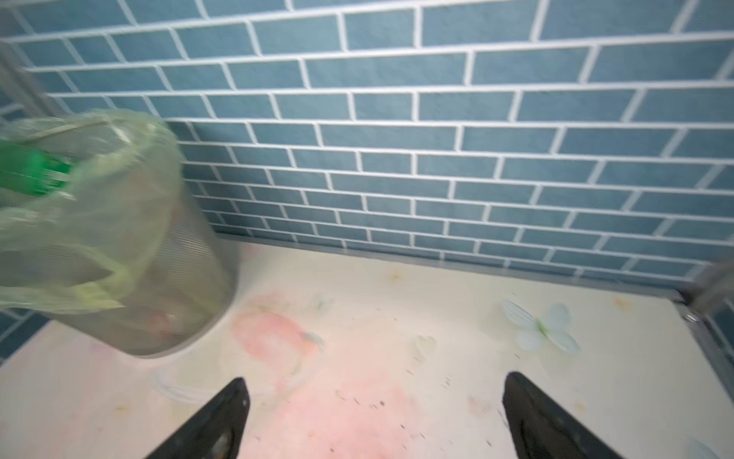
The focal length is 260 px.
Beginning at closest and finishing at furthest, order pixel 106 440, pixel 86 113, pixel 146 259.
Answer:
pixel 146 259 < pixel 106 440 < pixel 86 113

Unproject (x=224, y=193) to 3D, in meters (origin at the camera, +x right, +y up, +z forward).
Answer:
(-0.329, 0.096, 0.570)

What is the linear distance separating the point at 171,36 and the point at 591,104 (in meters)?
0.563

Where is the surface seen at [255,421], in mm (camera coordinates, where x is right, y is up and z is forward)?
(-165, -238, 362)

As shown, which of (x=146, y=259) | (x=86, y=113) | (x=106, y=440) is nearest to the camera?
(x=146, y=259)

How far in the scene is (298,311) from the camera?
0.475m

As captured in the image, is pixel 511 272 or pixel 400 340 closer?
pixel 400 340

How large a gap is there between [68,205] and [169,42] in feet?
0.909

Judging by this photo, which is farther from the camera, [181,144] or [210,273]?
[181,144]

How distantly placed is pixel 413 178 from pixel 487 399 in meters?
0.323

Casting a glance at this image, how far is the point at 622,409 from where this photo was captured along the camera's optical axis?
336 mm

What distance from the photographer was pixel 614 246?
43.0 cm

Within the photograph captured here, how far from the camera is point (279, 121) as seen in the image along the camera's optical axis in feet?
1.377

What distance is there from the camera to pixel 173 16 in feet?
1.149

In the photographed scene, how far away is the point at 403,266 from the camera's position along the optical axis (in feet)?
1.712

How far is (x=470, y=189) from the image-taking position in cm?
42.0

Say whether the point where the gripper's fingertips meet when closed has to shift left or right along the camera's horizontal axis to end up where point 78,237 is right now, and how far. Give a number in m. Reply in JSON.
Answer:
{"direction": "left", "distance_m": 0.285}

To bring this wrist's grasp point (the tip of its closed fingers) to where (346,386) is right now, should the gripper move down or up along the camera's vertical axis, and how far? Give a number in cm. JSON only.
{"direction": "down", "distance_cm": 15.2}

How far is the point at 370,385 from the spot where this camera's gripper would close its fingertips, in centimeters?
32.4

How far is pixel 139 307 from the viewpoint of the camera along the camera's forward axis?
1.171ft

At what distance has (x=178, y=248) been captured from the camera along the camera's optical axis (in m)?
0.375

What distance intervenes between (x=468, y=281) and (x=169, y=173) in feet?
1.624

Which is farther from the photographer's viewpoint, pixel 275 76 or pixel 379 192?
pixel 379 192

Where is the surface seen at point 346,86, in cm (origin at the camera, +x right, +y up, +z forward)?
(-3.7, 20.0, 35.9)

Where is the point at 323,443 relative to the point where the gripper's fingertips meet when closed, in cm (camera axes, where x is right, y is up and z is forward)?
(-6.5, -19.9, 24.6)

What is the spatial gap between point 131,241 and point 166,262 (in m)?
0.065

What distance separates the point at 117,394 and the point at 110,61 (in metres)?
0.498
